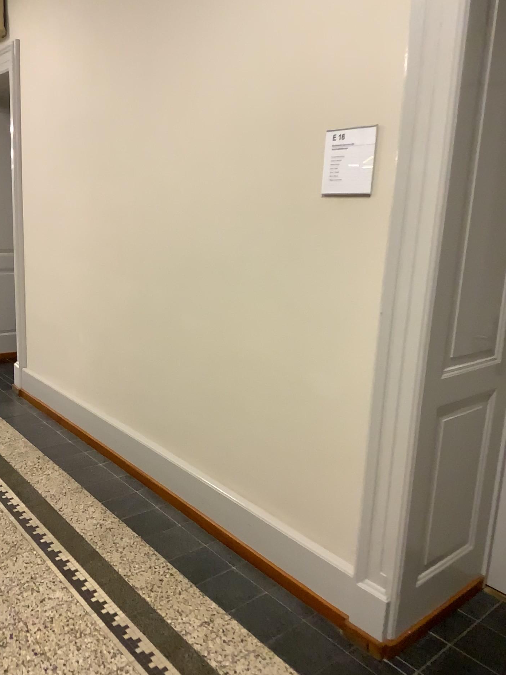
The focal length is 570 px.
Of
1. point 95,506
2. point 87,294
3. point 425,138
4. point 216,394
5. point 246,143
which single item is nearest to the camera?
point 425,138

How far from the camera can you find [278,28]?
81.4 inches

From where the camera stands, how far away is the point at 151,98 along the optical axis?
273cm

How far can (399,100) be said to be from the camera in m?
1.72

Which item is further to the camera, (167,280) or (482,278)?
(167,280)

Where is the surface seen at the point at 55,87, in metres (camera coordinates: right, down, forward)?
(-1.23, -1.55, 3.53)

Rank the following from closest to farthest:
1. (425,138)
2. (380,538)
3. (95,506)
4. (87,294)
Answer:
(425,138), (380,538), (95,506), (87,294)

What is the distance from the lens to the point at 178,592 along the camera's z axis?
217 cm

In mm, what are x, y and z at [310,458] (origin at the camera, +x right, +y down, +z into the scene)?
(217, 458, 2168)

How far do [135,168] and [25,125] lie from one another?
144 centimetres

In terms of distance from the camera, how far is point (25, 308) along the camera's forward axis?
4.11 meters

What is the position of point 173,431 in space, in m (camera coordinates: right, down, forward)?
(-0.40, 0.48, 2.90)

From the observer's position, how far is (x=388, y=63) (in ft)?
5.71

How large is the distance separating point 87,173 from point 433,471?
8.29ft

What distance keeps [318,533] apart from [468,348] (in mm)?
892

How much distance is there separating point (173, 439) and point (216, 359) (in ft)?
1.99

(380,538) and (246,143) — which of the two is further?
(246,143)

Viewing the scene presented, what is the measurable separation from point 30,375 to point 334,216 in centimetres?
306

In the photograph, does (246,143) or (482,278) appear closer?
(482,278)

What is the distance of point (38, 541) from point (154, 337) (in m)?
1.08

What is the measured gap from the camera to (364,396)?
1.95 m

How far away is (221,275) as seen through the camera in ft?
8.09

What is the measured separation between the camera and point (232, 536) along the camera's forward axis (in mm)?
2504
